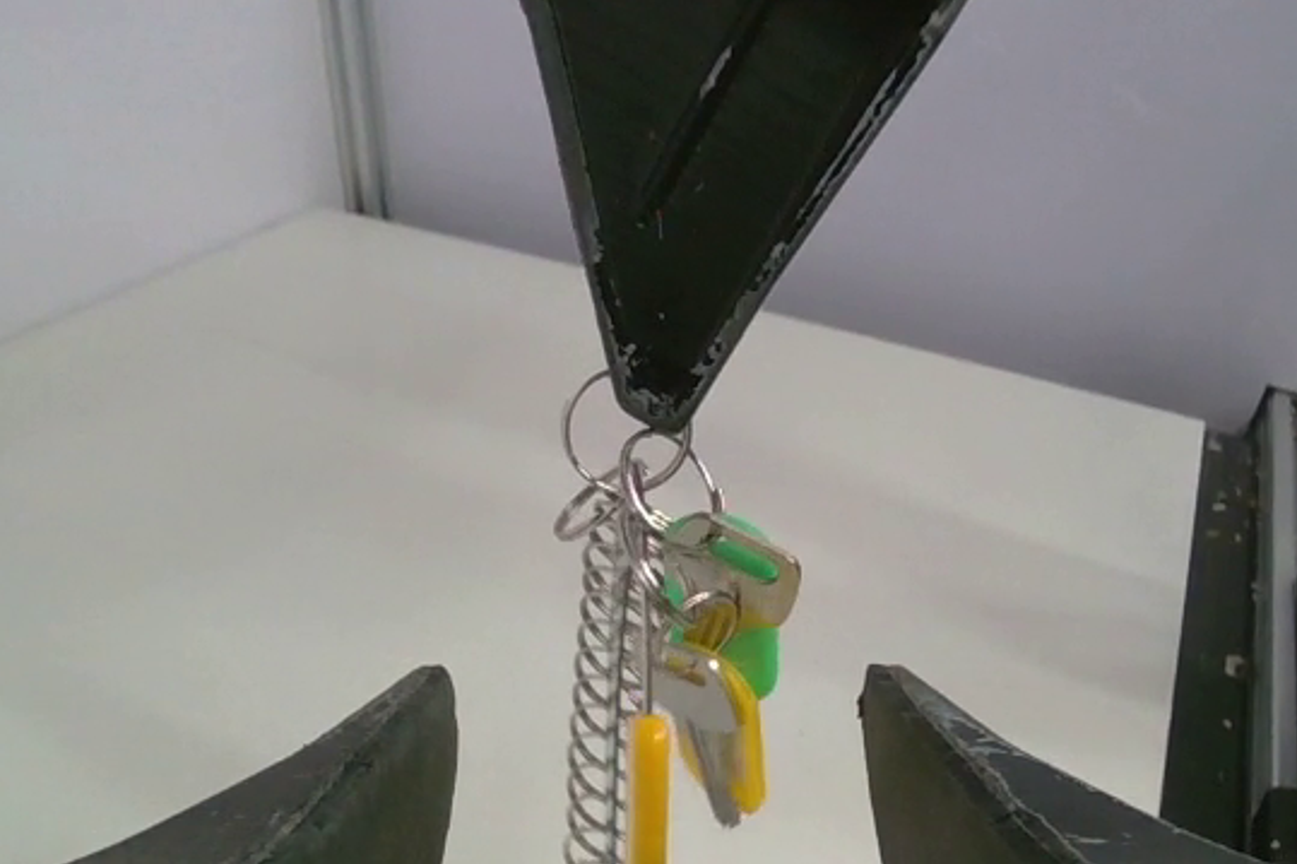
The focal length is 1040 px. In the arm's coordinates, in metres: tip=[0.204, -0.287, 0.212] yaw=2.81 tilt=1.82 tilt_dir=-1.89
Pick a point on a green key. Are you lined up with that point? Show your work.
Green key: pixel (756, 660)
Where the gripper would land if lowered straight down: (653, 775)
Offset right in the picture: about 0.017 m
Offset up in the picture: about 0.022 m
Picture right, in the arm's axes = (cos(yaw), sin(yaw)) = (cos(2.81), sin(2.81)) = (-0.946, 0.326)
Picture up, in the arm's axes = (-sin(yaw), cos(yaw)) = (-0.326, -0.946)
Move = offset right * picture right + offset up * picture up = 0.017 * (-0.946, 0.326) + 0.022 * (-0.326, -0.946) = (-0.023, -0.015) m
Target = tip + move = (0.204, -0.287) + (-0.023, -0.015) = (0.181, -0.302) m
Length of the move = sqrt((-0.023)^2 + (-0.015)^2) = 0.027 m
Lined up (within 0.02 m)? 0.027 >= 0.02, so no
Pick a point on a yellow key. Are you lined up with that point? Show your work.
Yellow key: pixel (739, 723)
Where the gripper would land if lowered straight down: (653, 775)
Offset right in the picture: about 0.013 m
Offset up in the picture: about 0.013 m
Picture right, in the arm's axes = (cos(yaw), sin(yaw)) = (cos(2.81), sin(2.81)) = (-0.946, 0.326)
Picture up, in the arm's axes = (-sin(yaw), cos(yaw)) = (-0.326, -0.946)
Move = offset right * picture right + offset up * picture up = 0.013 * (-0.946, 0.326) + 0.013 * (-0.326, -0.946) = (-0.017, -0.008) m
Target = tip + move = (0.204, -0.287) + (-0.017, -0.008) = (0.187, -0.295) m
Length of the move = sqrt((-0.017)^2 + (-0.008)^2) = 0.019 m
Lined up (within 0.02 m)? 0.019 < 0.02, so yes
